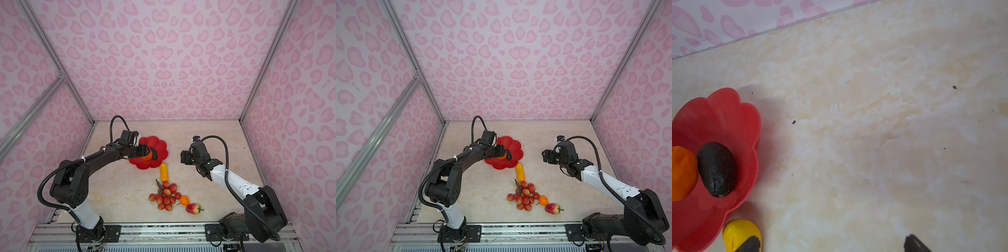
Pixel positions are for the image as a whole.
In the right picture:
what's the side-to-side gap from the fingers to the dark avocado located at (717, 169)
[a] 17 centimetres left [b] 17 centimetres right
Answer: a
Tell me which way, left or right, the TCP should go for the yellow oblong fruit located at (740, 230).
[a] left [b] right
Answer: a
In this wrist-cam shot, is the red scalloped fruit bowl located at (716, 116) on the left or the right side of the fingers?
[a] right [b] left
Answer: b
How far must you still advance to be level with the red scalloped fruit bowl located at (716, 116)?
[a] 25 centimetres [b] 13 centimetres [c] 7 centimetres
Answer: a
